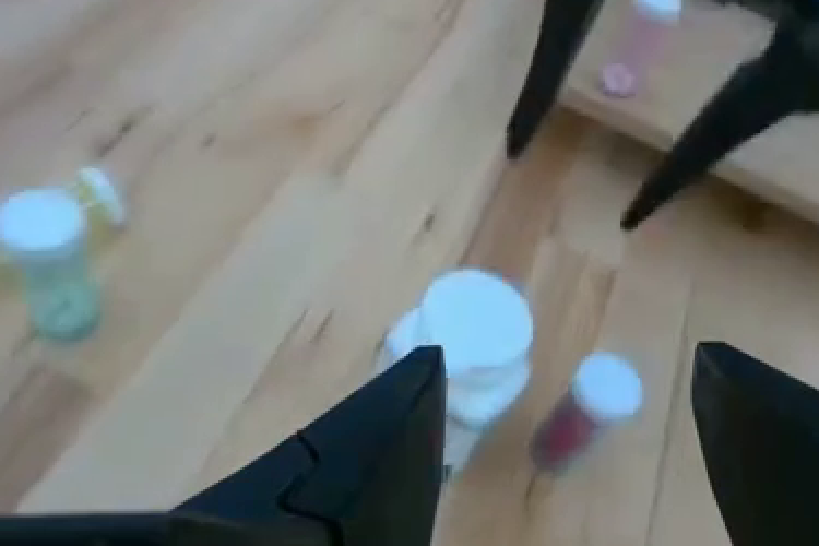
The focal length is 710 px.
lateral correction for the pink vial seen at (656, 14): right
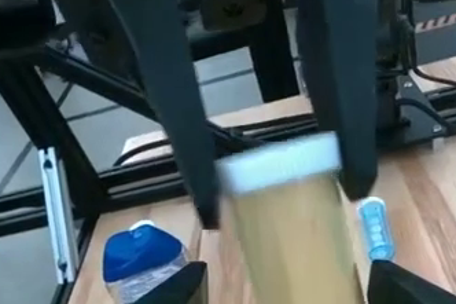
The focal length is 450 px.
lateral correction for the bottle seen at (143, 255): left
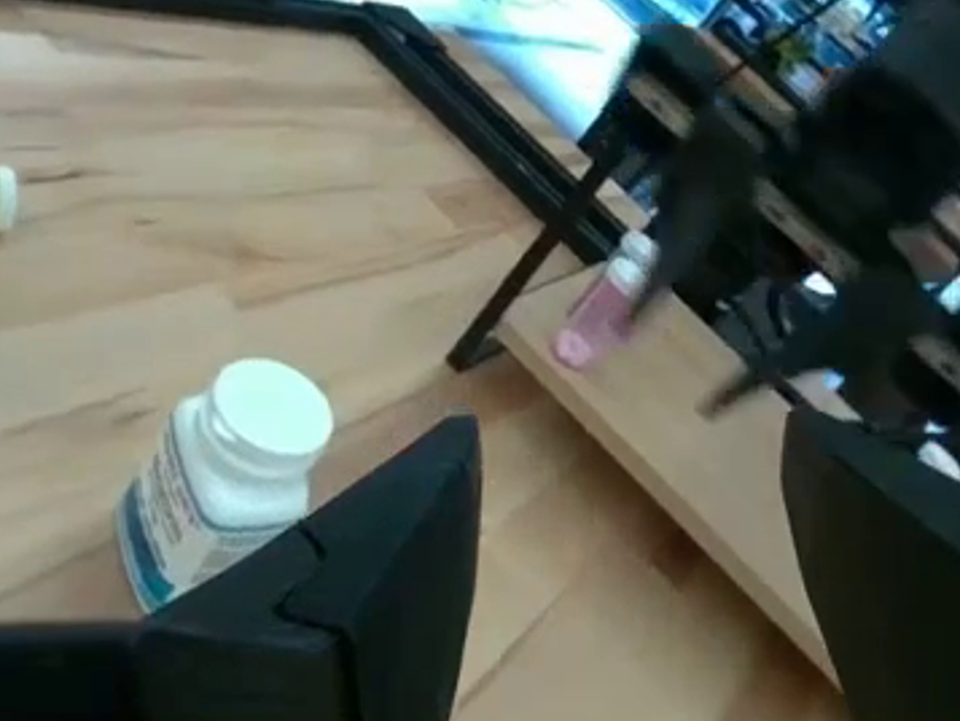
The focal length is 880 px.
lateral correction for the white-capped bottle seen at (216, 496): left
